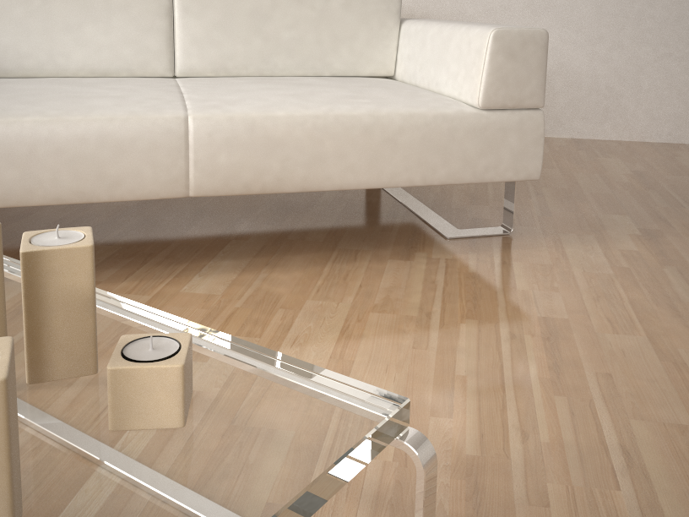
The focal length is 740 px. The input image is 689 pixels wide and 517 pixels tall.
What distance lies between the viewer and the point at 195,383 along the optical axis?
30.5 inches

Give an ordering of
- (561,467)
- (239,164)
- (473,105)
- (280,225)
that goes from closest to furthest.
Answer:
1. (561,467)
2. (239,164)
3. (473,105)
4. (280,225)

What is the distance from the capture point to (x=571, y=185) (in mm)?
2625

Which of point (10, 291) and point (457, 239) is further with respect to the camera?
point (457, 239)

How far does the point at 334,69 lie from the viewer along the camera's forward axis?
2247mm

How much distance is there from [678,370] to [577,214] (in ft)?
3.22

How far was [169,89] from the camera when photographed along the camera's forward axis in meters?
1.83

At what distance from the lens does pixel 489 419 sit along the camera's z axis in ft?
3.93

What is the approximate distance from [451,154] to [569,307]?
45cm

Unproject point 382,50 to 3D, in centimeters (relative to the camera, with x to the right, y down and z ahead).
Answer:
(12, -65, 227)

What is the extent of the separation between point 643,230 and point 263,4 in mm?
1305

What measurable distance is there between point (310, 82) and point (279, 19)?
28 centimetres

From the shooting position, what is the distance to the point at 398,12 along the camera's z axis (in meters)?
2.27

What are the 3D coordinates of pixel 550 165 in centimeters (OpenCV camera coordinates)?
(83, -37, 294)

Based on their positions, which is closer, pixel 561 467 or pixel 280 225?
pixel 561 467

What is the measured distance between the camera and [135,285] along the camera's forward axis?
1682mm

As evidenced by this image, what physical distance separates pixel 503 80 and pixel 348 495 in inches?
43.4

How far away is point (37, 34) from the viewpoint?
2008 mm

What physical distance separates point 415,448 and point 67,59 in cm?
172

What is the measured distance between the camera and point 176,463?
66cm

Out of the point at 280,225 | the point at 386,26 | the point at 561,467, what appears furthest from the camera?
the point at 386,26

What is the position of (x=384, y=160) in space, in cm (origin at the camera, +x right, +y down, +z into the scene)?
(9, -23, 174)
